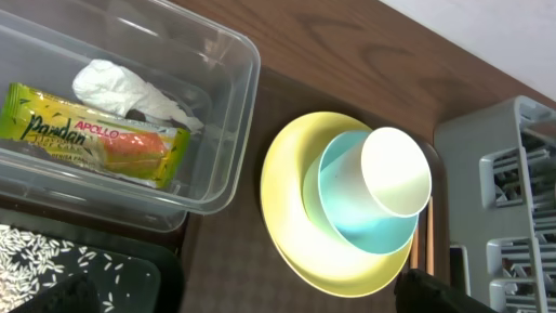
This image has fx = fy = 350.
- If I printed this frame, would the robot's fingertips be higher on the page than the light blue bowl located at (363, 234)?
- No
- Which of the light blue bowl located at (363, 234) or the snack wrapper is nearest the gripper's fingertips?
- The snack wrapper
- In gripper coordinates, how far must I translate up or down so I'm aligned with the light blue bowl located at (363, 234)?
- Down by 13.3 centimetres
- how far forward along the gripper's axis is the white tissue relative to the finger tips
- 20.8 centimetres
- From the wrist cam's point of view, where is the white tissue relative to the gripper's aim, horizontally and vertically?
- Left by 9.2 centimetres, up by 0.0 centimetres
